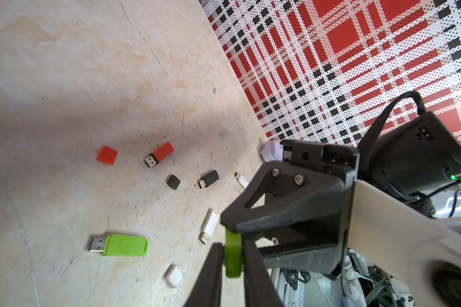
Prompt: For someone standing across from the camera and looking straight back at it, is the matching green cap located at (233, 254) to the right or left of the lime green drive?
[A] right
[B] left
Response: [B] left

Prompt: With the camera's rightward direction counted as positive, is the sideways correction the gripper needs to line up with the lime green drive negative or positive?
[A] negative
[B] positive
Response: [A] negative

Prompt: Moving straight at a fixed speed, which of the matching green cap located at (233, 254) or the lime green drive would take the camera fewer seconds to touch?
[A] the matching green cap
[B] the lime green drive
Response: [A] the matching green cap

